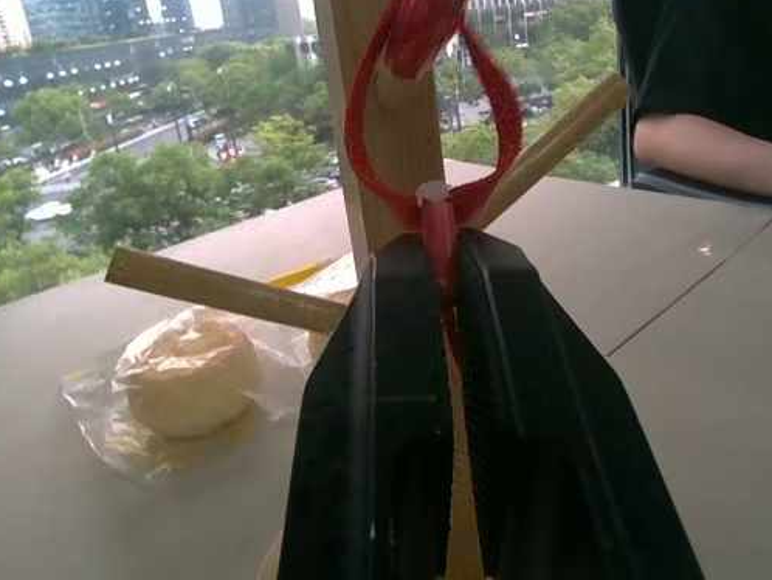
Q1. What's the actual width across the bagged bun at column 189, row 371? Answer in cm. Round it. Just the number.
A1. 7

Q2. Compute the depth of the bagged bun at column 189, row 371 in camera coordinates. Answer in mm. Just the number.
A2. 313

